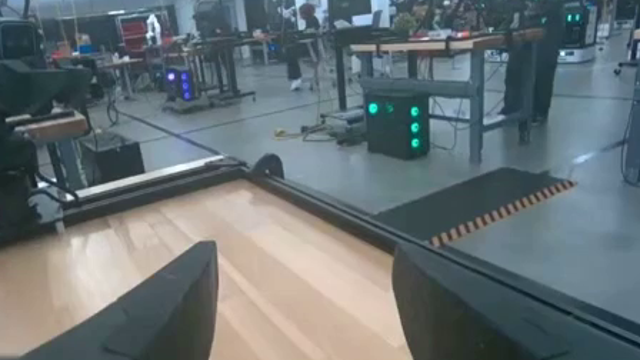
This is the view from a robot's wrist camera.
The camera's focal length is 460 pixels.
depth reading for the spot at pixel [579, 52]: 5.47 m
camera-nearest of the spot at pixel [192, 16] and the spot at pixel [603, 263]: The spot at pixel [603, 263]
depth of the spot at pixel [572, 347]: 0.07 m
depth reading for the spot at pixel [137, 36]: 5.11 m
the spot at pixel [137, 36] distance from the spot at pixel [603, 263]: 4.86 m
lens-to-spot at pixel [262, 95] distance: 5.63 m
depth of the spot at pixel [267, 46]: 5.55 m
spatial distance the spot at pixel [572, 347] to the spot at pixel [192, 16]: 5.79 m
